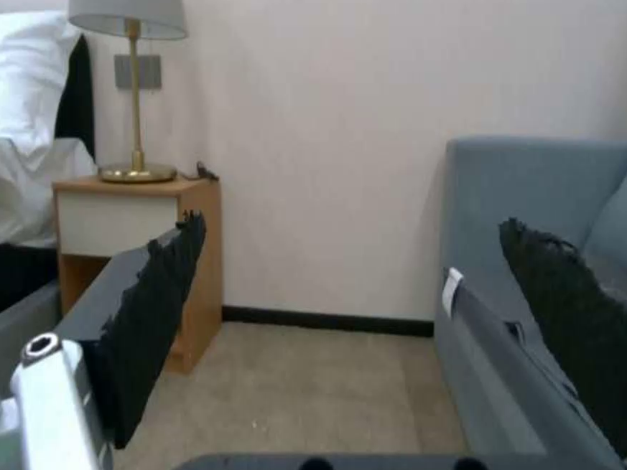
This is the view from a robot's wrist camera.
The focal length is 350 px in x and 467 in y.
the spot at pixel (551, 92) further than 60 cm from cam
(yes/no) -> Yes.
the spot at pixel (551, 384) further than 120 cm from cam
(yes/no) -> No.
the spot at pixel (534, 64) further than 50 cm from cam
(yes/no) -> Yes.
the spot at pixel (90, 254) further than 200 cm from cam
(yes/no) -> No.
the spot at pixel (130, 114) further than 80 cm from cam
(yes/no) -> Yes.
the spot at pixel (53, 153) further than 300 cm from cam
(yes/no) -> No.
